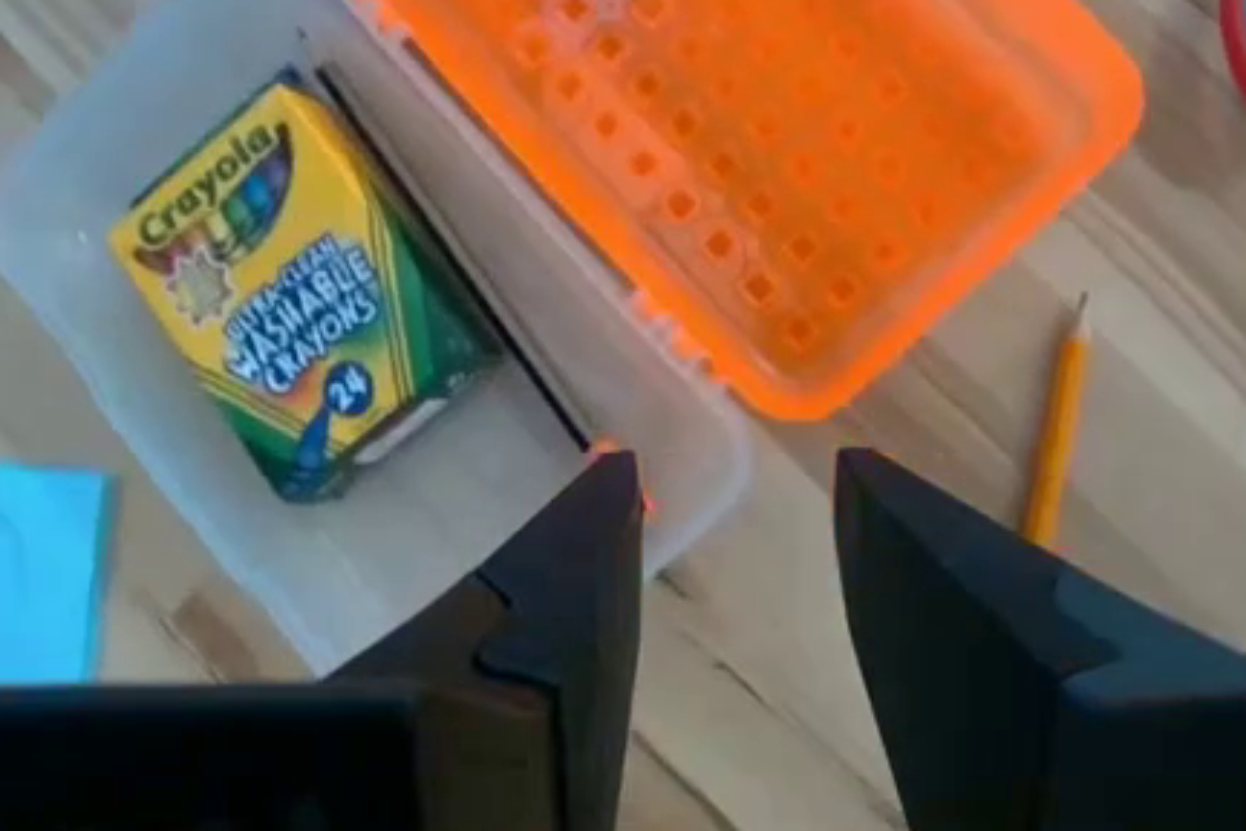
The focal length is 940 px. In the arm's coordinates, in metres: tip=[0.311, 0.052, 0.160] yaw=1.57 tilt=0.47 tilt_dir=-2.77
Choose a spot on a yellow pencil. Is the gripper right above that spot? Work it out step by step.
Yellow pencil: at (1068, 373)
Where the gripper would land: (801, 437)
Offset right in the picture ≈ 0.074 m
Offset up in the picture ≈ 0.018 m
Picture right, in the arm's axes = (cos(yaw), sin(yaw)) = (cos(1.57), sin(1.57)) = (0.001, 1.000)
Picture up, in the arm's axes = (-sin(yaw), cos(yaw)) = (-1.000, 0.001)
Move = offset right * picture right + offset up * picture up = 0.074 * (0.001, 1.000) + 0.018 * (-1.000, 0.001) = (-0.018, 0.074) m
New position = tip + move = (0.311, 0.052) + (-0.018, 0.074) = (0.293, 0.126) m
Length of the move = sqrt((-0.018)^2 + 0.074^2) = 0.076 m
Lined up (within 0.02 m)? 0.076 >= 0.02, so no
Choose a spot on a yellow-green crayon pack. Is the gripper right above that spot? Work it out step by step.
Yellow-green crayon pack: at (301, 287)
Where the gripper would land: (801, 437)
Offset right in the picture ≈ -0.137 m
Offset up in the picture ≈ 0.041 m
Picture right, in the arm's axes = (cos(yaw), sin(yaw)) = (cos(1.57), sin(1.57)) = (0.001, 1.000)
Picture up, in the arm's axes = (-sin(yaw), cos(yaw)) = (-1.000, 0.001)
Move = offset right * picture right + offset up * picture up = -0.137 * (0.001, 1.000) + 0.041 * (-1.000, 0.001) = (-0.041, -0.137) m
New position = tip + move = (0.311, 0.052) + (-0.041, -0.137) = (0.270, -0.085) m
Length of the move = sqrt((-0.041)^2 + (-0.137)^2) = 0.143 m
Lined up (within 0.02 m)? 0.143 >= 0.02, so no
